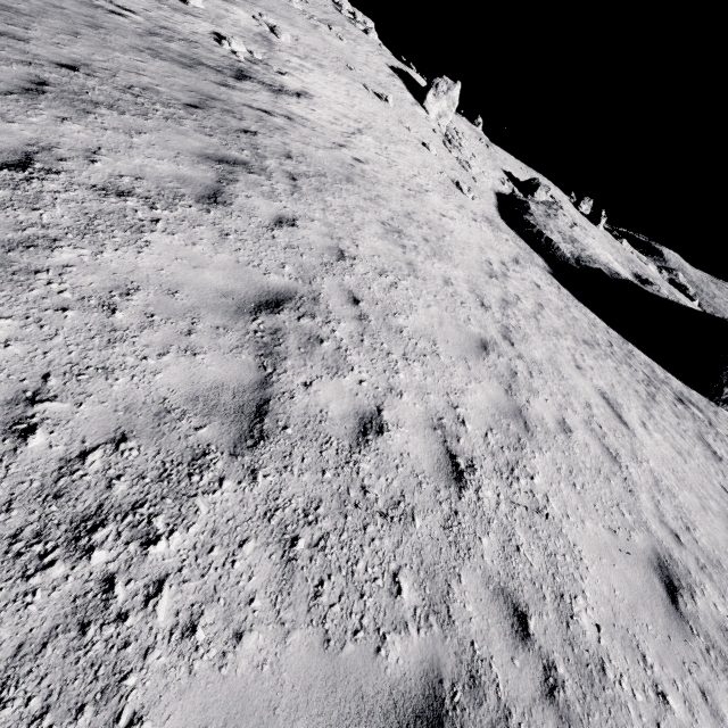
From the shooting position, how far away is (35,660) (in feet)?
5.55

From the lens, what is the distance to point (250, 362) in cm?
360

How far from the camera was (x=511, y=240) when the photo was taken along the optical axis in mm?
23094

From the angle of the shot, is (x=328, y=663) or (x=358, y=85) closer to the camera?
(x=328, y=663)

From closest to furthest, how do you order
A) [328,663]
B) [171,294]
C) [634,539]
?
1. [328,663]
2. [171,294]
3. [634,539]

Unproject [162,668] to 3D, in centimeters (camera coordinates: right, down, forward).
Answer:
(-103, 155, 186)

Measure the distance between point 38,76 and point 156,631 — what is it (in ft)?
26.2

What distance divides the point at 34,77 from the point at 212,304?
537 centimetres

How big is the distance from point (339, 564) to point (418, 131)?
1181 inches

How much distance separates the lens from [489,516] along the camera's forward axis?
3.65 metres

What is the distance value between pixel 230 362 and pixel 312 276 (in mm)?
2284

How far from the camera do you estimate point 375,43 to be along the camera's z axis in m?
34.0

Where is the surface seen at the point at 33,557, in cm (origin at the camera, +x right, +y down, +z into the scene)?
(-175, 103, 193)

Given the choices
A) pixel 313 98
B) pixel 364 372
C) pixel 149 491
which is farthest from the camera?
pixel 313 98

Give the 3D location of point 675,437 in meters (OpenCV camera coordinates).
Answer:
(8.33, 1.96, 9.74)

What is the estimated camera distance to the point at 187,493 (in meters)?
2.49

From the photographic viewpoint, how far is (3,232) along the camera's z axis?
329 cm

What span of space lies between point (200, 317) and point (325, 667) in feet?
10.2

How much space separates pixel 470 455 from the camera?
4.20 meters

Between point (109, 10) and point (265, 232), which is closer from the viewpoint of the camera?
point (265, 232)

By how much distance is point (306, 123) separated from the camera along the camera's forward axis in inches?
515

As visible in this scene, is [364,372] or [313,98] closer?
[364,372]

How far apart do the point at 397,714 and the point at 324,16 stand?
41.5 meters
